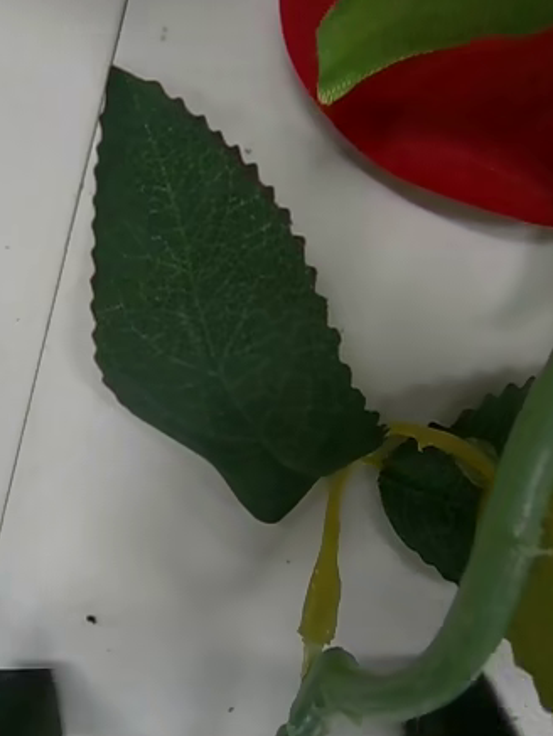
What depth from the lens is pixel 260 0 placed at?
0.071m

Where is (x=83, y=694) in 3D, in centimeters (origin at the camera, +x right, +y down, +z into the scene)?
(-3.0, 5.2, 10.2)

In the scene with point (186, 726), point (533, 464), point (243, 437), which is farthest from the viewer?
point (186, 726)

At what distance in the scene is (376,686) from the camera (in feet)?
0.243

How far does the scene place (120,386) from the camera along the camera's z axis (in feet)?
0.268

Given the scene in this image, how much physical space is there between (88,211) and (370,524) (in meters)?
0.055

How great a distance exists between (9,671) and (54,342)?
0.055 m

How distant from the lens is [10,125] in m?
0.074

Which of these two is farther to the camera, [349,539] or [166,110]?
[349,539]

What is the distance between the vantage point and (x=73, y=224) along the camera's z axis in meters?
0.078

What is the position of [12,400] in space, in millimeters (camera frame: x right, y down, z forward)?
(-35, 4, 86)

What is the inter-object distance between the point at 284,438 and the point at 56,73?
0.049 meters

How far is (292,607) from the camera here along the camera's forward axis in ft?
0.317

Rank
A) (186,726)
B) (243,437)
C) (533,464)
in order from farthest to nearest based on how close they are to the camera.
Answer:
1. (186,726)
2. (243,437)
3. (533,464)

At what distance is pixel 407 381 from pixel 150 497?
0.038 meters

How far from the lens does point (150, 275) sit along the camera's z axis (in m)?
0.075

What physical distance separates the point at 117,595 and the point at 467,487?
5.2 cm

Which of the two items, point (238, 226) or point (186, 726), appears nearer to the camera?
point (238, 226)

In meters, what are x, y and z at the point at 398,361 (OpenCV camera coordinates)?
(0.015, -0.001, 0.084)

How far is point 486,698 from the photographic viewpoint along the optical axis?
0.317 ft

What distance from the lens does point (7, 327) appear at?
8.2cm
